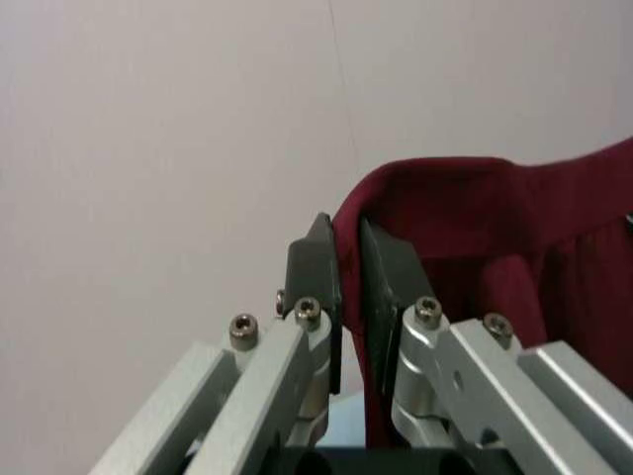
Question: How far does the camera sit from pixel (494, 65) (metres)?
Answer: About 0.600 m

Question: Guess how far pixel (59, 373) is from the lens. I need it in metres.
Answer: About 0.542 m

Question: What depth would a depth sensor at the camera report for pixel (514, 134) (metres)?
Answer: About 0.618 m

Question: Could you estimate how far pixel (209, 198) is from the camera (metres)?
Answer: About 0.552 m

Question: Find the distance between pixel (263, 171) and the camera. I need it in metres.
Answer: About 0.562 m

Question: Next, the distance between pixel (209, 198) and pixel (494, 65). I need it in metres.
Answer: About 0.557 m

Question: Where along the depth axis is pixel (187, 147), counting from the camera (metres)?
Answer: About 0.541 m

